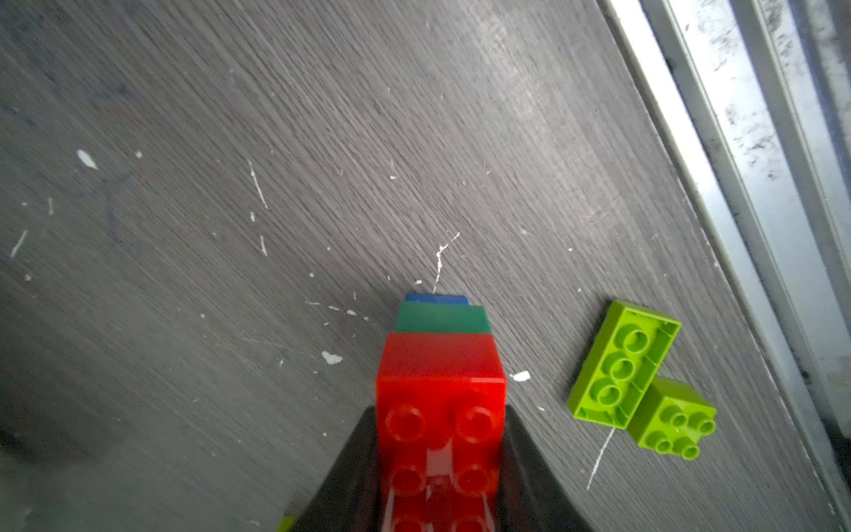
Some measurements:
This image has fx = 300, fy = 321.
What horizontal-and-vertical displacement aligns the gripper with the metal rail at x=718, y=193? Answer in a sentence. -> It needs 13.8 cm right and 4.8 cm up.
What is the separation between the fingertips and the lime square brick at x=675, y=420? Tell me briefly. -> 14.3 cm in a straight line.
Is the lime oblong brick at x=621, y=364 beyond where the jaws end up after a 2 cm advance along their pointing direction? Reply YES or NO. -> YES
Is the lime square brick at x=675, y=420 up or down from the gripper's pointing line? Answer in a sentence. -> It's down in the gripper's frame.
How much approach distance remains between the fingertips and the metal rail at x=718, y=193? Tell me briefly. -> 7.9 cm more.
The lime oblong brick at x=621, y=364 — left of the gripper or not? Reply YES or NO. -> NO
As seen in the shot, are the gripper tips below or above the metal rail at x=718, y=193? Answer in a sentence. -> In the shot, the gripper tips are below the metal rail at x=718, y=193.
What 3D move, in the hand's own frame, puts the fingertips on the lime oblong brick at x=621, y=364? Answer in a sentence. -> It's 10.2 cm right, 3.4 cm down and 5.7 cm forward.
